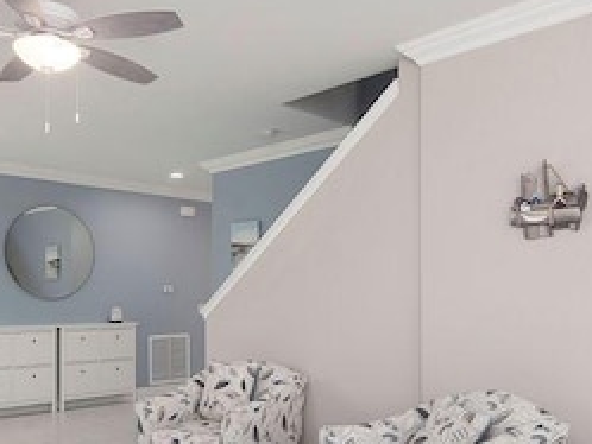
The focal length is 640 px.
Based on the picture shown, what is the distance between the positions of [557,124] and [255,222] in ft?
11.4

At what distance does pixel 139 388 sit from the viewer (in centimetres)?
749

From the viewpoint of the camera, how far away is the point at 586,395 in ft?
9.55

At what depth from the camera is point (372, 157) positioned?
13.0 ft

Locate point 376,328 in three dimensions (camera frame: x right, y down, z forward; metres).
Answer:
(0.48, 0.66, 3.82)

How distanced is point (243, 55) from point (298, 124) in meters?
1.57

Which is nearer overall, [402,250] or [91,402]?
[402,250]

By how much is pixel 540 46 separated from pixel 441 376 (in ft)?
5.59

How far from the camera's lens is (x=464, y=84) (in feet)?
11.6

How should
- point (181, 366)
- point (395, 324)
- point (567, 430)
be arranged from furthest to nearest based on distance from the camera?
point (181, 366) > point (395, 324) > point (567, 430)

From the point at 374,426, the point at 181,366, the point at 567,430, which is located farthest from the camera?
the point at 181,366

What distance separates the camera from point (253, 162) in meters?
6.26

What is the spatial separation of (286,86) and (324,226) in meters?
0.97

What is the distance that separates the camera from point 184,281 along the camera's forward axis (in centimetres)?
818

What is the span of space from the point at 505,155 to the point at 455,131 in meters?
0.32

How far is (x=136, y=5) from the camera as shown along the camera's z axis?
3.18 meters

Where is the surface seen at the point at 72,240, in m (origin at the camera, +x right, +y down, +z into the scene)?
(-2.51, 0.24, 7.12)

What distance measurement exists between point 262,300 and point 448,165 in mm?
1691

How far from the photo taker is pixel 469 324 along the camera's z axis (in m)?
3.34

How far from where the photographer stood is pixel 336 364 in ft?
13.1

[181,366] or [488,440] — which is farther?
[181,366]

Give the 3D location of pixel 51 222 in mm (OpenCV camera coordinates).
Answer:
(-2684, 27, 6960)
